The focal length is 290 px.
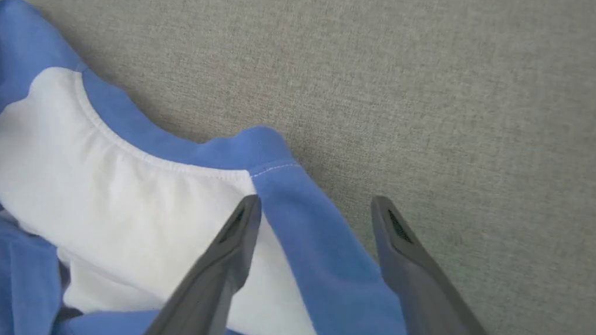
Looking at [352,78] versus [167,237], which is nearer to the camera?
[167,237]

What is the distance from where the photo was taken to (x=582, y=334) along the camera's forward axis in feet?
0.373

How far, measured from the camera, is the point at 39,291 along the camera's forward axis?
0.143 meters

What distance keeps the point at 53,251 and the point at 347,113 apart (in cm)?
16.3

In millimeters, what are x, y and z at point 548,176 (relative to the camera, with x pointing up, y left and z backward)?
(-4, -114, -122)

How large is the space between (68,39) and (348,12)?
6.72 inches

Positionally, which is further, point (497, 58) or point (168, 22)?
point (168, 22)

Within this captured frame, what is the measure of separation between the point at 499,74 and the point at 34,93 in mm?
233

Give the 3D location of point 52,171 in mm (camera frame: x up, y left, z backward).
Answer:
(-2, 115, -141)

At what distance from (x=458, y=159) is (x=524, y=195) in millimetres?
33

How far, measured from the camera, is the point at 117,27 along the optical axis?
0.176 metres

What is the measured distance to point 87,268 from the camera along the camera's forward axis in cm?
14.0

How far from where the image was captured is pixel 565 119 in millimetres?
124

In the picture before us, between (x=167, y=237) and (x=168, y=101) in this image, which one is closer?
(x=167, y=237)

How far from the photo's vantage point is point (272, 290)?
0.109 metres

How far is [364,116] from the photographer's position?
0.141 m

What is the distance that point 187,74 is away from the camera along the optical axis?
6.38 inches

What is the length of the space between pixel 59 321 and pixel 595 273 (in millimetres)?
251

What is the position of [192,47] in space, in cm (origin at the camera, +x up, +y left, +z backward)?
(6.6, 5.8, -16.4)

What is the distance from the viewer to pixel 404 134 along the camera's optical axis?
13.7cm

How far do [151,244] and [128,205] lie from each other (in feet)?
0.067
